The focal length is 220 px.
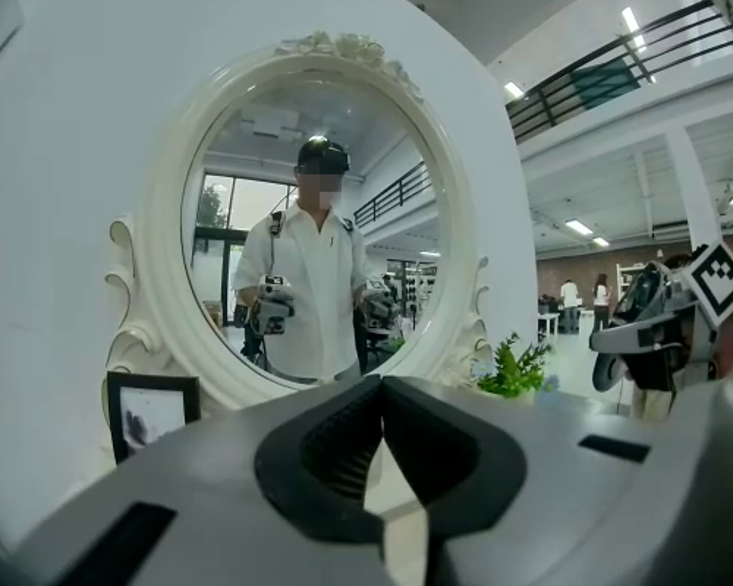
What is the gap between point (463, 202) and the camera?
40.7 centimetres

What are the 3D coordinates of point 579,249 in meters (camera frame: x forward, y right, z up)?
(3.895, 5.084, 0.874)

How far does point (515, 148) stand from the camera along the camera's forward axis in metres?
0.630

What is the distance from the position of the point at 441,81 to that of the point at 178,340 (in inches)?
31.92

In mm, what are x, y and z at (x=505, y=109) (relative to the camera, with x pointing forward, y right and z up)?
(637, 587, 765)

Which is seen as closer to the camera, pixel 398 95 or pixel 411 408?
pixel 411 408

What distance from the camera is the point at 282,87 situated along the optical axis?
0.286 meters

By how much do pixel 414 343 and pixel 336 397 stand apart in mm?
315

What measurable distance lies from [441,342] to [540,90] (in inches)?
151.13

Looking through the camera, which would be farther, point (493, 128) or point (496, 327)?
point (493, 128)

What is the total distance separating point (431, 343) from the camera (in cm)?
37.5

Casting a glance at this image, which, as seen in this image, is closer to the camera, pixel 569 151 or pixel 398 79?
pixel 398 79

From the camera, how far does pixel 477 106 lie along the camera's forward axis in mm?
510

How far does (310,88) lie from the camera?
0.316 metres

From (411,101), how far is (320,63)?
7.91 inches

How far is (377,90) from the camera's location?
0.347 metres

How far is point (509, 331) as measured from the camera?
20.33 inches

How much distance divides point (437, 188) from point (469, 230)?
11.6cm

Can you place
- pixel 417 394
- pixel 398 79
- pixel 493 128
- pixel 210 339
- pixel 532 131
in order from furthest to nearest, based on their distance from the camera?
pixel 532 131 > pixel 493 128 > pixel 398 79 > pixel 210 339 > pixel 417 394

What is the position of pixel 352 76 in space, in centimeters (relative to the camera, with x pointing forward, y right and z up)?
(32.1, -3.4, 43.3)

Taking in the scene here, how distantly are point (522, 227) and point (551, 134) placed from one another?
8.147 ft

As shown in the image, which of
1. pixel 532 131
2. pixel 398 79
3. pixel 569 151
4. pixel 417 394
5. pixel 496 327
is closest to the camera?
pixel 417 394

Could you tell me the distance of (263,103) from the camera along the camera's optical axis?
28.3 centimetres
